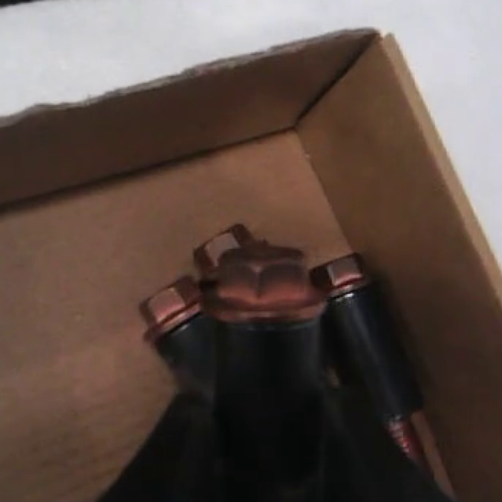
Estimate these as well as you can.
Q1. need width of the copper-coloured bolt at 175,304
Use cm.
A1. Approx. 1.5 centimetres.

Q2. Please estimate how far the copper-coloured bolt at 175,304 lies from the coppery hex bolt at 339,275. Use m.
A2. Approx. 0.044 metres.

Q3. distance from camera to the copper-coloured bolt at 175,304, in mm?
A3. Approx. 176 millimetres.

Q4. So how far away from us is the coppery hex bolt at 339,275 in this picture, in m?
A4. Approx. 0.189 metres.

